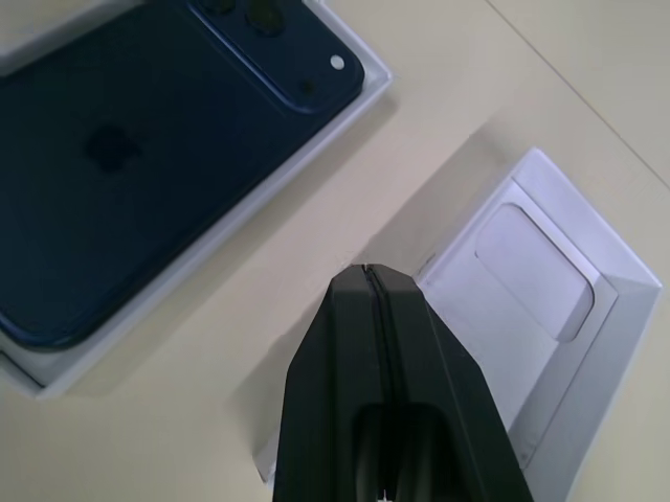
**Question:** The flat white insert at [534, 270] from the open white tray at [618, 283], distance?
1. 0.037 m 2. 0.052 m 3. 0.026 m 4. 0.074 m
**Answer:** 2

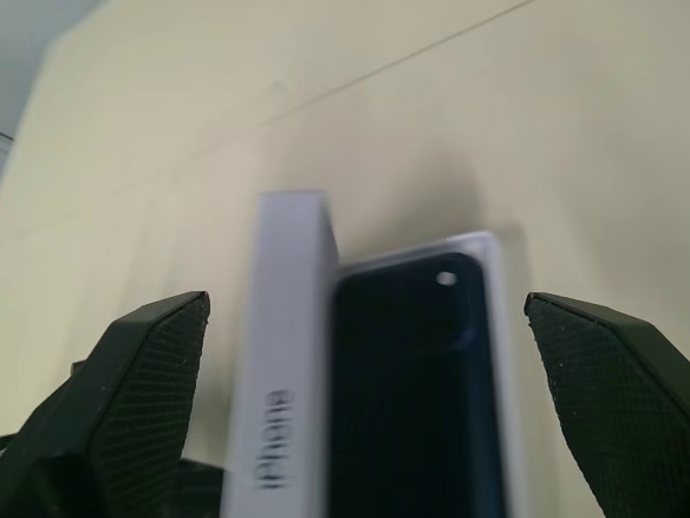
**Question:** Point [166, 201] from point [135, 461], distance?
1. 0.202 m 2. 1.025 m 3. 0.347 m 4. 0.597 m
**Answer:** 3

